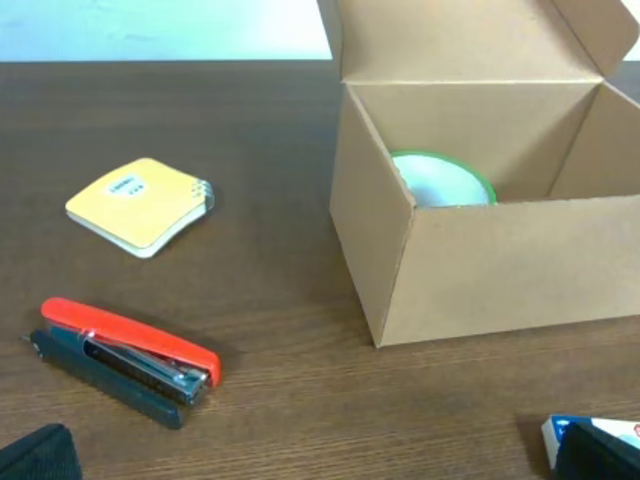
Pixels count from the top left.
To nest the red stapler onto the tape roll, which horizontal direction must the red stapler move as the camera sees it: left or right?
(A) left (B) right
B
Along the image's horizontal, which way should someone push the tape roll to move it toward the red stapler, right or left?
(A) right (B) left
B
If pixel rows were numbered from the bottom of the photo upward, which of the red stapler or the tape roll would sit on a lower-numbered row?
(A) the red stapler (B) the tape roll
A
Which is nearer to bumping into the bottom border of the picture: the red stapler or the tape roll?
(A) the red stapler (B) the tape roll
A
